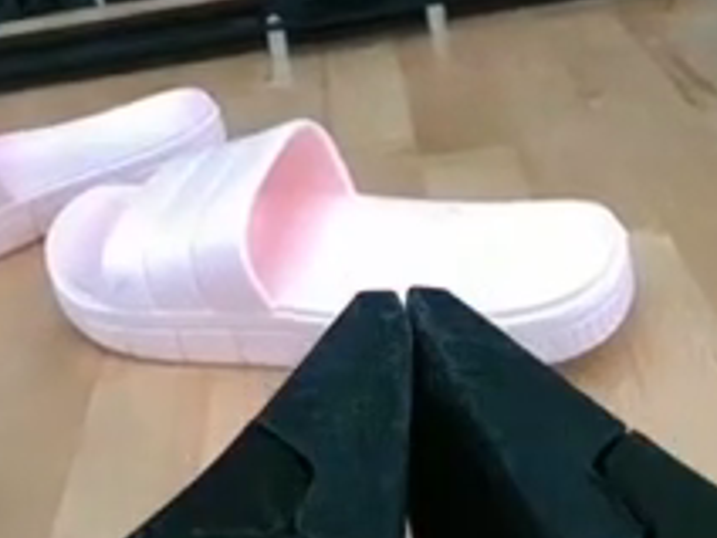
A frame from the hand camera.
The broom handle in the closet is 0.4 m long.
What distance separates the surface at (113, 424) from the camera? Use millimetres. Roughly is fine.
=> 404 mm
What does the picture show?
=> A dark gripper points toward a pale pink slide sandal on a light wood floor, with part of a second one behind it.
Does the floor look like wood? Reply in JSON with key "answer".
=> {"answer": "yes"}
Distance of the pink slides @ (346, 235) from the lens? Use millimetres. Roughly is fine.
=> 442 mm
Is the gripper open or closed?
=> It looks closed.
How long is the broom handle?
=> The broom handle is 0.4 m long.
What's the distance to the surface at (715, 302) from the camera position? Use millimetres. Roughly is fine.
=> 418 mm
